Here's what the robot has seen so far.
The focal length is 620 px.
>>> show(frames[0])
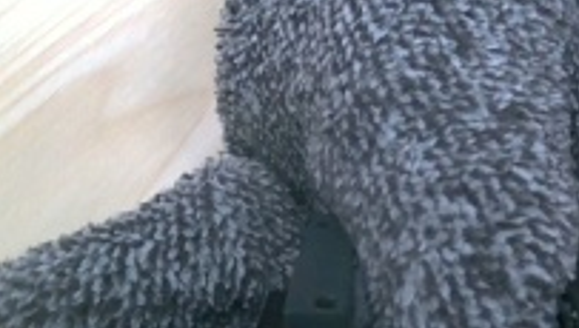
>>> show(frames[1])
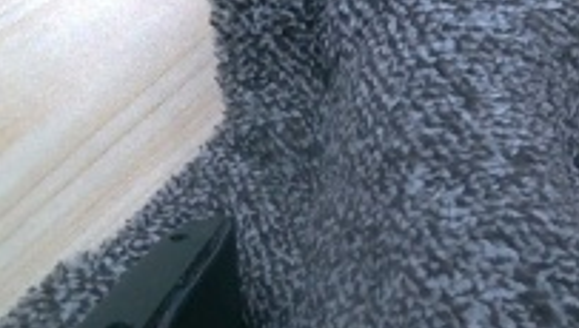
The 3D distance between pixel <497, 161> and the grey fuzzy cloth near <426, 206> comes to 0.012 metres.
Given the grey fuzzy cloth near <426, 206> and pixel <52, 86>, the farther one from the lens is pixel <52, 86>.
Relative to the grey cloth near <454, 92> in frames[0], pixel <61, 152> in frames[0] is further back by 0.067 metres.
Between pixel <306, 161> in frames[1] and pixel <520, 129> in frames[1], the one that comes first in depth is pixel <520, 129> in frames[1].
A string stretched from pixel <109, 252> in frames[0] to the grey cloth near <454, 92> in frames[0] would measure 0.052 metres.
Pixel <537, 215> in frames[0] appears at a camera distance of 0.070 metres.
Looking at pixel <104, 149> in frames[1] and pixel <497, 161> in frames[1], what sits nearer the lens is pixel <497, 161> in frames[1].
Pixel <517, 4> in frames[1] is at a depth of 0.099 metres.
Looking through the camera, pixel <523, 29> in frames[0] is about 0.078 metres away.
